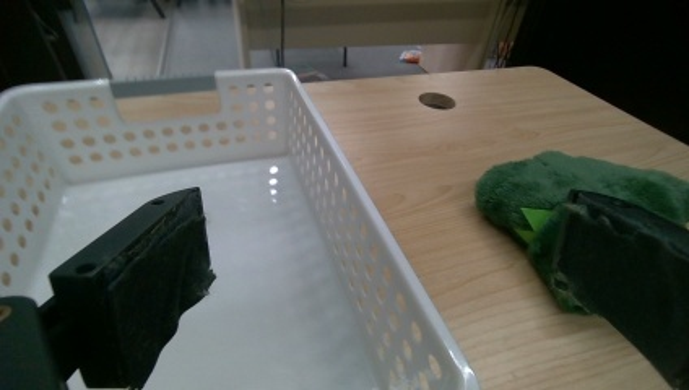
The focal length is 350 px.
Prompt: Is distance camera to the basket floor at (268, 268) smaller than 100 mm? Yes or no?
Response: No

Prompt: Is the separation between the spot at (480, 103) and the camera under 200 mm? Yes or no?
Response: No

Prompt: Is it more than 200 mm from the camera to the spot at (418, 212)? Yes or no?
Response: Yes

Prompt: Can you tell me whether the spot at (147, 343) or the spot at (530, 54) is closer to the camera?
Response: spot at (147, 343)

